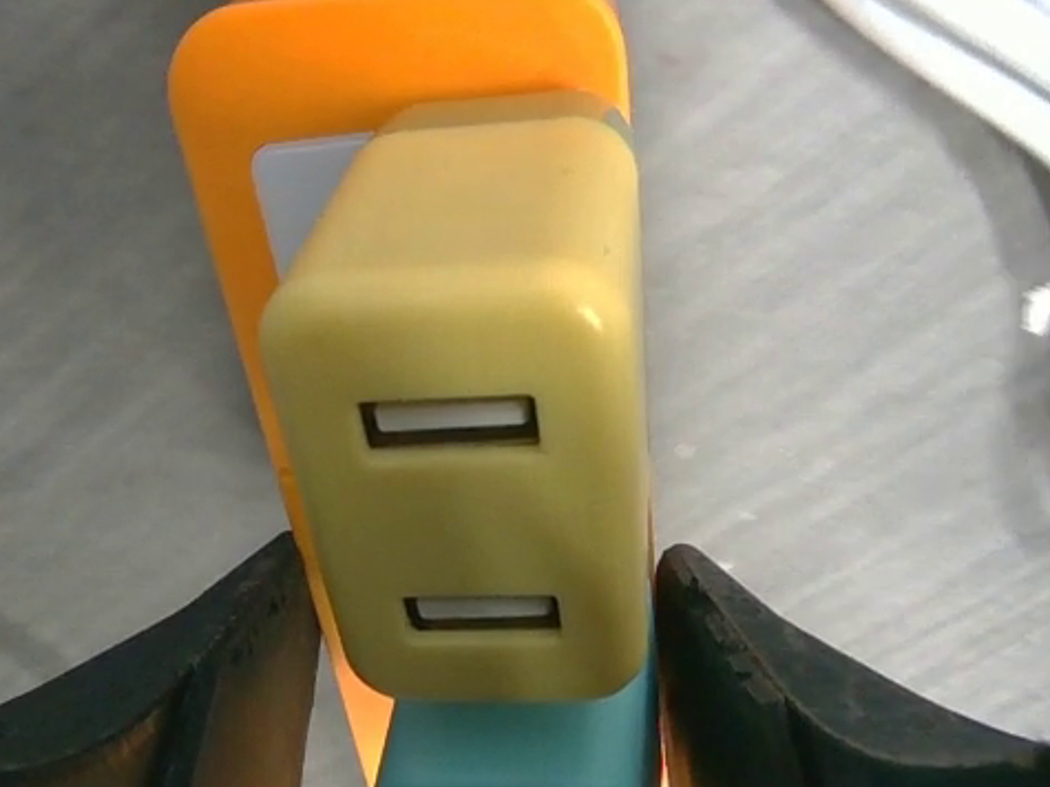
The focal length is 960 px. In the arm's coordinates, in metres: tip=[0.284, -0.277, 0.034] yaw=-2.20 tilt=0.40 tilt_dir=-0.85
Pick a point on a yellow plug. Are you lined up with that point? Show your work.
Yellow plug: pixel (456, 401)
Where the gripper would land: (480, 554)
Gap right in the picture ≈ -0.006 m
Gap up in the picture ≈ 0.056 m
Picture right, in the arm's axes = (cos(yaw), sin(yaw)) = (cos(-2.20), sin(-2.20)) = (-0.589, -0.808)
Picture up, in the arm's axes = (-sin(yaw), cos(yaw)) = (0.808, -0.589)
Move = gap right × picture right + gap up × picture up = -0.006 × (-0.589, -0.808) + 0.056 × (0.808, -0.589) = (0.049, -0.028) m
New position = tip + move = (0.284, -0.277) + (0.049, -0.028) = (0.333, -0.305) m
Length of the move = √(0.049² + (-0.028)²) = 0.056 m
Lined up (within 0.02 m)? 0.056 ≥ 0.02, so no
